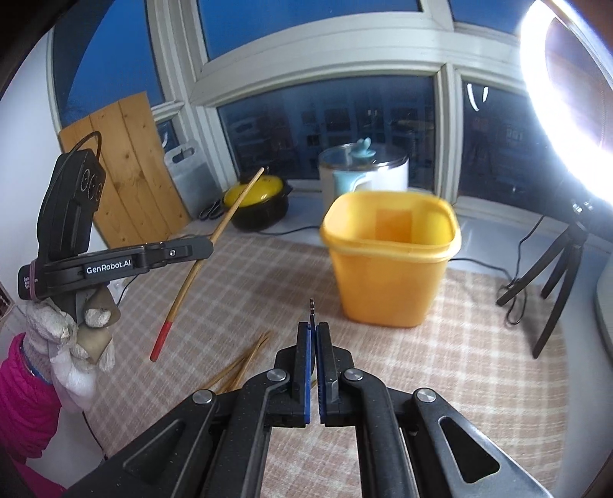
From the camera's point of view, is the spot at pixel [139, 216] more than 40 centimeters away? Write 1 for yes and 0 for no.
1
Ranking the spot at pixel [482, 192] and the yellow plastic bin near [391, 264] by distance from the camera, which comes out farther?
the spot at pixel [482, 192]
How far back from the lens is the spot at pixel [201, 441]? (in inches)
roughly 1.9 inches
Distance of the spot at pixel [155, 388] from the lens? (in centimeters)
roughly 26.4 centimeters
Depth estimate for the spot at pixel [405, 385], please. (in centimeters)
roughly 22.8 centimeters
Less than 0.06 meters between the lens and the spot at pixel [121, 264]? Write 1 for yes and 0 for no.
0
